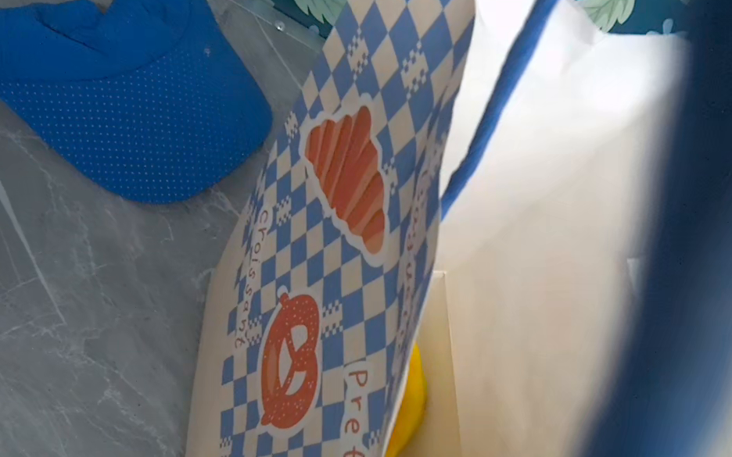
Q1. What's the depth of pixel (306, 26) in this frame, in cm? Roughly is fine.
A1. 55

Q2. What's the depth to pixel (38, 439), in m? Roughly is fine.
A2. 0.29

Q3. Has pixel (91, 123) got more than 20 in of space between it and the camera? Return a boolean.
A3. false

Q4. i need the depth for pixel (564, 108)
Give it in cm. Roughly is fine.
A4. 22

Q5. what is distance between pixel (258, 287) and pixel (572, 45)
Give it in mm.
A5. 143

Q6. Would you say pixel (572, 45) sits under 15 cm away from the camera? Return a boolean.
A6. false

